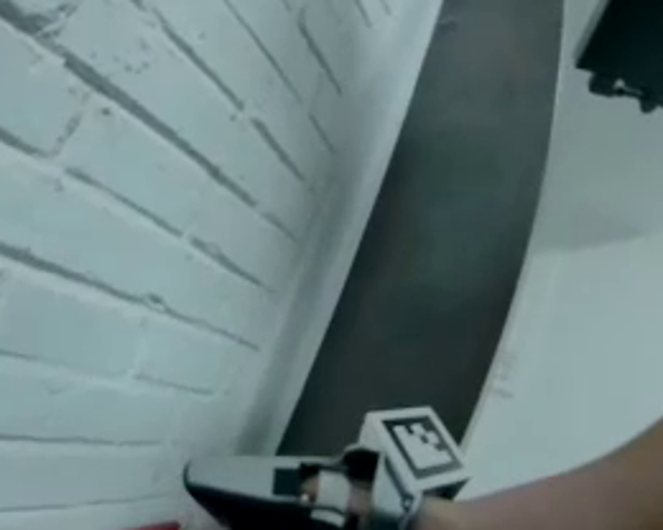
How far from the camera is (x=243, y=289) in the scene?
14.62 inches

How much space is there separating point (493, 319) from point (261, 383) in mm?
287

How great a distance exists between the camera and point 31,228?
196 millimetres

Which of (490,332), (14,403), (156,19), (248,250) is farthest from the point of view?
(490,332)

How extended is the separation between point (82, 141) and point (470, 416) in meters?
0.466

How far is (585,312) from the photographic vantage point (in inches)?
93.52

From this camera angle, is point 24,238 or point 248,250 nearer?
point 24,238

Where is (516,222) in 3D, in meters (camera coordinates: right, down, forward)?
(0.232, -0.057, 0.495)

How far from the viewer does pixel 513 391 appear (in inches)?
91.70

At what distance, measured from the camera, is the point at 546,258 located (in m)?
2.605

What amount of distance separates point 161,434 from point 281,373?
0.590 feet

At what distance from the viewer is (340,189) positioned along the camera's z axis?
500 mm

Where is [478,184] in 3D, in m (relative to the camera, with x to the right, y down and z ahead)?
(0.195, -0.109, 0.530)

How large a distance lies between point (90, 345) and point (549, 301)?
9.035 feet

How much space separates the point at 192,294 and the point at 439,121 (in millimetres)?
455

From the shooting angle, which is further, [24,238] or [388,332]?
[388,332]

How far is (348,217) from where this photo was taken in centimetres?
52.2

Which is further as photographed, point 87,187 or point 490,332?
point 490,332

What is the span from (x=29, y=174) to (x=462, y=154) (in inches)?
20.47

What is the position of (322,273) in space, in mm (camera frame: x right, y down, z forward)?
(-11, 11, 492)

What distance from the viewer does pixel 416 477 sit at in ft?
0.712

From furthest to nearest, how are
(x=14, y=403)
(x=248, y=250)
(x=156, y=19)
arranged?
(x=248, y=250)
(x=156, y=19)
(x=14, y=403)

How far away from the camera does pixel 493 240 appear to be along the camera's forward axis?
496mm
